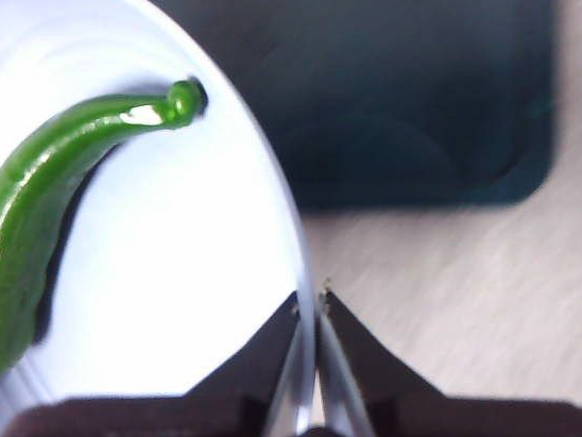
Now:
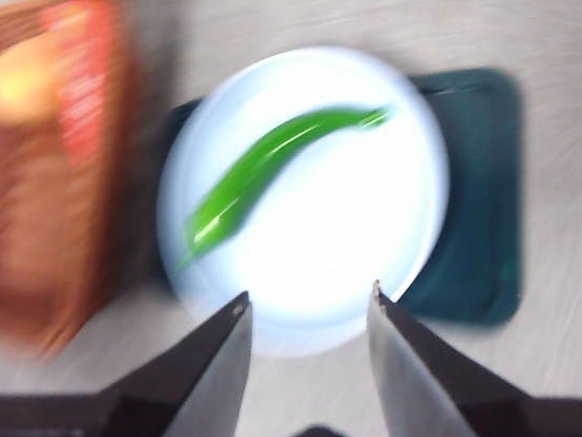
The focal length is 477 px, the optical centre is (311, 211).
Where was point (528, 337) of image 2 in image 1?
[561, 203]
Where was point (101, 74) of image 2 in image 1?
out of view
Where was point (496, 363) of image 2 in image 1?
[519, 243]
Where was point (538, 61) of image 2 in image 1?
out of view
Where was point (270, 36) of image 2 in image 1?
out of view
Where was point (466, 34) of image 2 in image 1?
out of view
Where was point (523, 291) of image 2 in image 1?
[552, 141]
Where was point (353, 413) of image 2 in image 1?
hidden
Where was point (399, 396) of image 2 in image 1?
on the gripper
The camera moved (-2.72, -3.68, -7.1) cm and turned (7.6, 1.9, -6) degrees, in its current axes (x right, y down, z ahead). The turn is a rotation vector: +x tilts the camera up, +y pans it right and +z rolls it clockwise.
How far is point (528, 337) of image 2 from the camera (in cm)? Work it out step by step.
Same point in image 1: (561, 203)
Lens distortion: small
With the camera's turn undone = (561, 203) rotated by (-7.6, -1.9, 6) degrees = (540, 291)
Parallax in y = 291 - 337 = -46 px
Pixels from centre = 291 - 211 = 80 px
Depth = (focal length × move down - pixels from centre × move ahead) / parallax = (477 × (-3.68) - 80 × (-7.1)) / (-46) = (-1755.36 - (-568)) / (-46) = -1187.36 / (-46) = 25.8 cm
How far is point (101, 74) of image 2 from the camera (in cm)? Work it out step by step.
Same point in image 1: out of view, so can't triangulate
Depth by eye ≈ 34.7 cm
